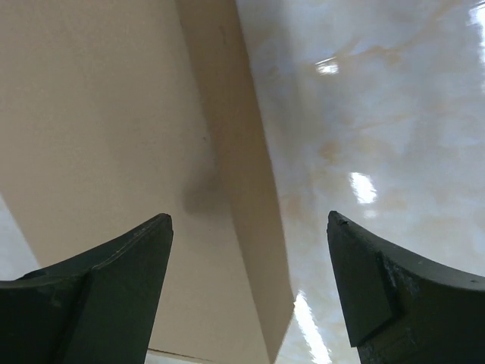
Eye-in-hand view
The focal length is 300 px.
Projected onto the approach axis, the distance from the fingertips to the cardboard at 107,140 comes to 1.4 in.
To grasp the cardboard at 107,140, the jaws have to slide left.
